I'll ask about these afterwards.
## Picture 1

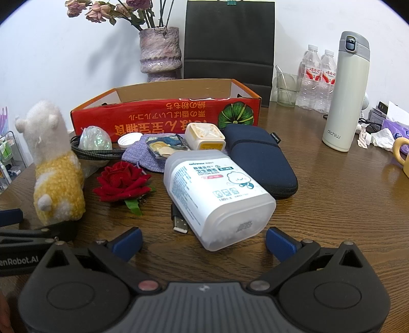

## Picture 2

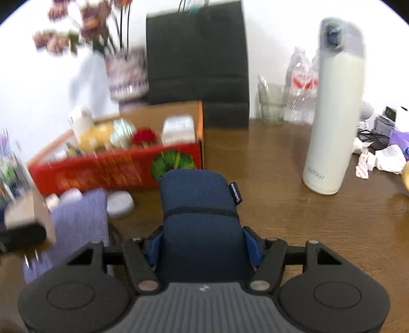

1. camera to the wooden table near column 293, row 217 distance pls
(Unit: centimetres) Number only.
20.6
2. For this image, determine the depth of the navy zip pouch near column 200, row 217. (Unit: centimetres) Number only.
12.1
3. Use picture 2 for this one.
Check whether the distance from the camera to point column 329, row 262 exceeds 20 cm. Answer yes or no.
no
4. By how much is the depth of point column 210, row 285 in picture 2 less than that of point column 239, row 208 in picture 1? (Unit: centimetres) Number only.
6.4
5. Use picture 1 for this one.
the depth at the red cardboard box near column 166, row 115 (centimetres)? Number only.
27.5
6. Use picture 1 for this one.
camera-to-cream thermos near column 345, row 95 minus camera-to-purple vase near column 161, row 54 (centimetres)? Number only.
-20.8
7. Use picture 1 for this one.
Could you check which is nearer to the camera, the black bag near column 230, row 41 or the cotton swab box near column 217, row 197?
cotton swab box
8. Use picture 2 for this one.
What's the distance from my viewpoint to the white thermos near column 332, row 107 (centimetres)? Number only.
16.8
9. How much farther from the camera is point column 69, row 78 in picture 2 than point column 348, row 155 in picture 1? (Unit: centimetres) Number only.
27.2
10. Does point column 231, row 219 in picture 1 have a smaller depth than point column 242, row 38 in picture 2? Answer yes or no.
yes
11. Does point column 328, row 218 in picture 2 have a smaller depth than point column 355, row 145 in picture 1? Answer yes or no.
yes
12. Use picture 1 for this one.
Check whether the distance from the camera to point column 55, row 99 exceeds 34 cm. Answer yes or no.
yes
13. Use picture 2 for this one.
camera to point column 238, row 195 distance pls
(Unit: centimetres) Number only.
15.0
